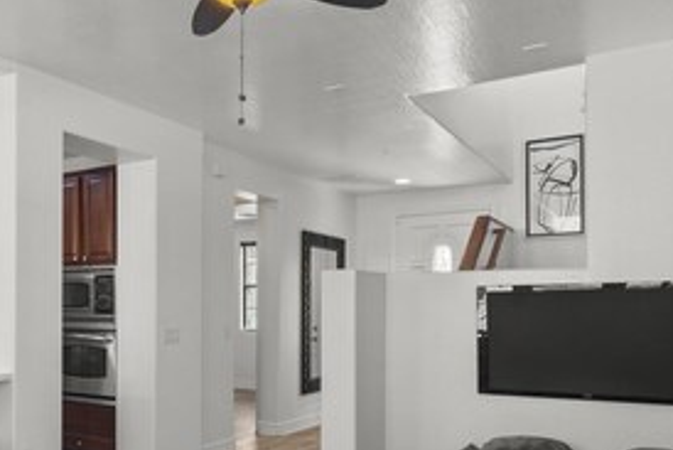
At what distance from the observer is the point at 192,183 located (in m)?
5.60

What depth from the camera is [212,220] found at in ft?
20.2

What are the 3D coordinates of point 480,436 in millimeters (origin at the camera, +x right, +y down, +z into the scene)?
(835, 1288, 4561)

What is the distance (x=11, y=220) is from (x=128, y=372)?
165cm

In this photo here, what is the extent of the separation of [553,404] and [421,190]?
4881 millimetres

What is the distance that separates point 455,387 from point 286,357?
3.02 m

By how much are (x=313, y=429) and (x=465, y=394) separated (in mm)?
3307

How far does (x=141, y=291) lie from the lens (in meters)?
5.12

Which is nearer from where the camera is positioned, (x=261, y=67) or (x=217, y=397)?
(x=261, y=67)

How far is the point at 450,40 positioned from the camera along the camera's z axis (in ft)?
13.6

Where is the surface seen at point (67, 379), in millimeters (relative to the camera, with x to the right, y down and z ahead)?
(-2122, 1219, 5433)

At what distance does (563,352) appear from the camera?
4360mm

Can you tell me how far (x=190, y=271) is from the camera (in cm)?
550

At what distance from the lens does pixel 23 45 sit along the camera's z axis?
12.2ft

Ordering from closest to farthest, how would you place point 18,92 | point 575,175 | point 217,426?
point 18,92 → point 217,426 → point 575,175

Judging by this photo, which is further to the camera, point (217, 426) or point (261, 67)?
point (217, 426)

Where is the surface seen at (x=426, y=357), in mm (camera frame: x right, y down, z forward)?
(533, 852, 4762)

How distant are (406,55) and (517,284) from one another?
1432 millimetres

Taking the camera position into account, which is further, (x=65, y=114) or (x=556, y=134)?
(x=556, y=134)

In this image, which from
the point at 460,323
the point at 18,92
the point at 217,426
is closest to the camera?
the point at 18,92

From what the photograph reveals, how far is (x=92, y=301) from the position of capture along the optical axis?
17.6 feet

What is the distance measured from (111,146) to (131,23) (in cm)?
142

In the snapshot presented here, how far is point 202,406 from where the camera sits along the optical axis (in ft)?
18.8
